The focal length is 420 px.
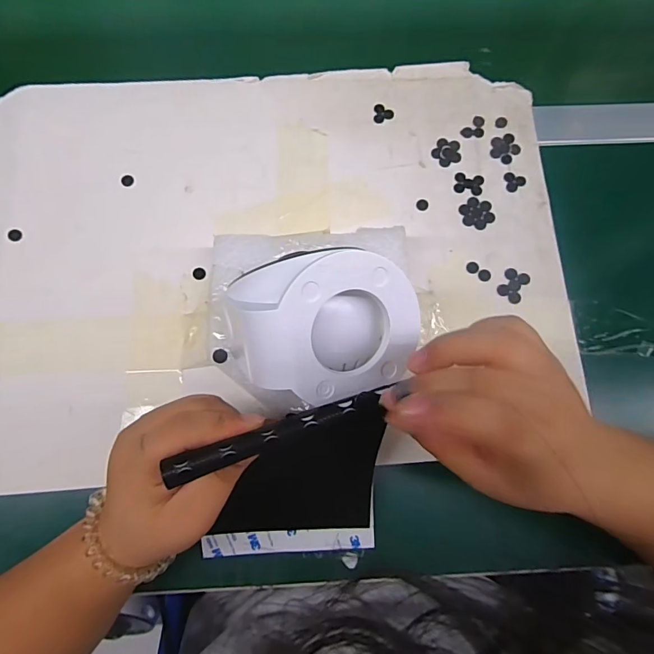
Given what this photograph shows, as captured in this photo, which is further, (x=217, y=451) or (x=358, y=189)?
(x=358, y=189)

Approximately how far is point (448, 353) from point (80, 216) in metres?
0.337

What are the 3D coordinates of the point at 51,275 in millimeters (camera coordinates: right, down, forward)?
(-228, -43, 349)

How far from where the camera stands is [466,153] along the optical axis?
1.242 ft

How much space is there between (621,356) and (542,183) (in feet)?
0.528

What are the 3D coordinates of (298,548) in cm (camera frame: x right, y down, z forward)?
(-2.1, 16.1, 30.5)

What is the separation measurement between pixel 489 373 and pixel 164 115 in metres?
0.361

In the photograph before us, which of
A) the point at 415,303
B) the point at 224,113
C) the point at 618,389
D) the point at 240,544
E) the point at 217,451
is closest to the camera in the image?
the point at 217,451

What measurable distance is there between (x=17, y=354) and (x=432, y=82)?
1.397 ft

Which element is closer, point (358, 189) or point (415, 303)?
point (415, 303)

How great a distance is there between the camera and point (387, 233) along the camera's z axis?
321mm

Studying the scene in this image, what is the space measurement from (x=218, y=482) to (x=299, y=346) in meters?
0.081

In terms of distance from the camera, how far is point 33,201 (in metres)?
0.361

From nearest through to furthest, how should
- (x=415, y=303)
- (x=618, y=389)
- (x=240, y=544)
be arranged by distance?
1. (x=415, y=303)
2. (x=240, y=544)
3. (x=618, y=389)

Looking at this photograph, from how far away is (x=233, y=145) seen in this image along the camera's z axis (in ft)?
1.231

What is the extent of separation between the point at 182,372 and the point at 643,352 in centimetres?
36.9

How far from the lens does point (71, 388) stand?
1.083ft

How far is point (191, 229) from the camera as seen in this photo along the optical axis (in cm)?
35.9

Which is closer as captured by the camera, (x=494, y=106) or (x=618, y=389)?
(x=618, y=389)

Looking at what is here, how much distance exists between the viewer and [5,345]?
0.336 m

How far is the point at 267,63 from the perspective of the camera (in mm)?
1138

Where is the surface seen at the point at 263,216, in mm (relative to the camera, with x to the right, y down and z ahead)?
(-54, -95, 362)

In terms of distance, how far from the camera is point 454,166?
0.377 m
